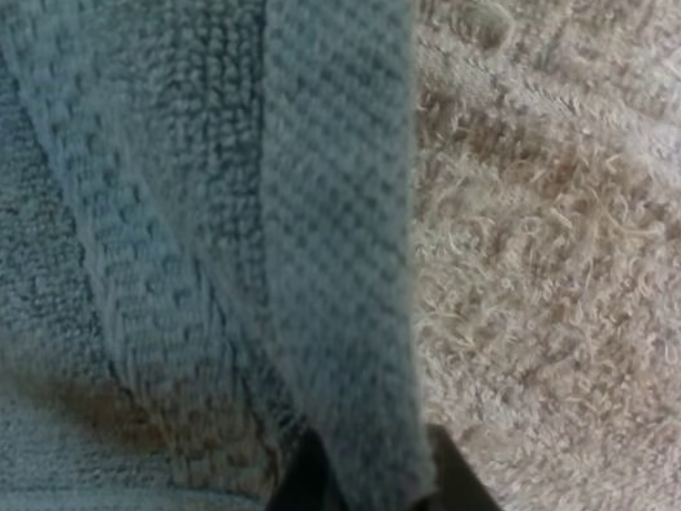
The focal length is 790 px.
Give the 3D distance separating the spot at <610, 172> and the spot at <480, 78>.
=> 3.6 centimeters
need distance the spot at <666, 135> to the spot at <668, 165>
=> 0.7 centimeters
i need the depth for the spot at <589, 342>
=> 18.6 centimeters
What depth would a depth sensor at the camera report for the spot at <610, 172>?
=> 17.6 centimeters
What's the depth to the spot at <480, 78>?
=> 17.0 centimeters
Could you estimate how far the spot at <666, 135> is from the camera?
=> 17.4 centimeters
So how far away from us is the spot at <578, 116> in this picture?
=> 17.2 centimeters
